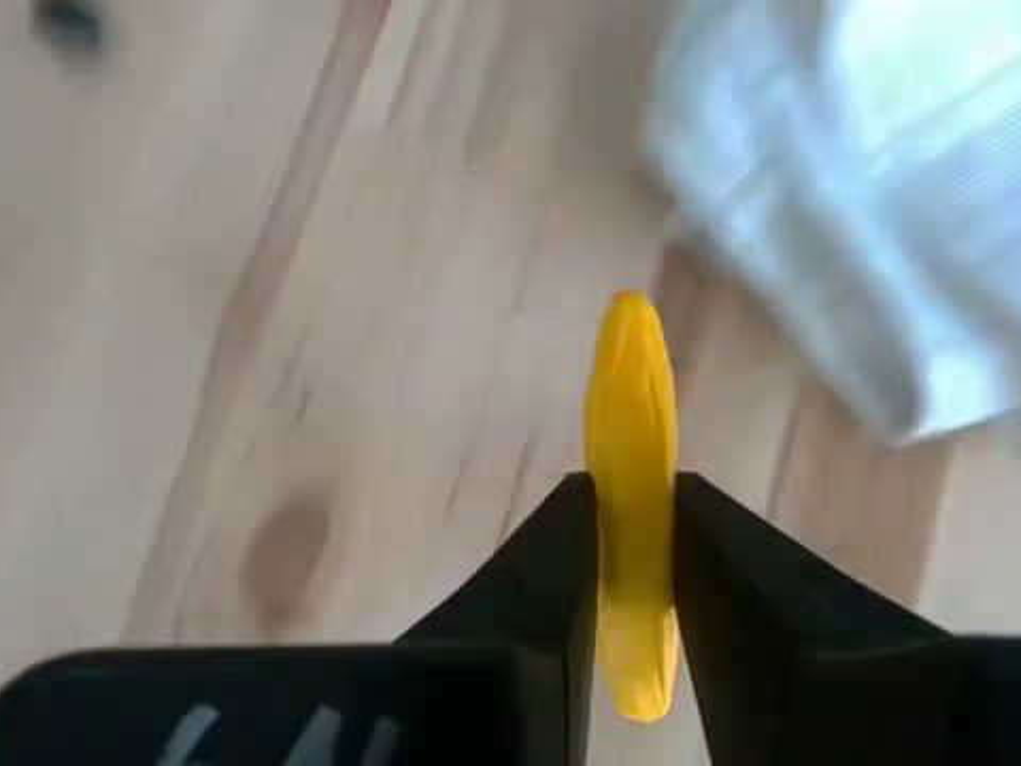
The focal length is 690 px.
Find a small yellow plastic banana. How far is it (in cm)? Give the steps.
Pixel: (630, 396)
Edge pixels: (631, 292), (631, 718)
Apparent span = 718 - 292 = 426 px
True span: about 6.6 cm
Distance from the camera = focal length * true span / apparent span = 690 * 6.6 / 426 = 10.7 cm
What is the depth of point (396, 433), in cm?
16.7
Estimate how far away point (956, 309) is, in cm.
15.0
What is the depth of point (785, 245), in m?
0.162
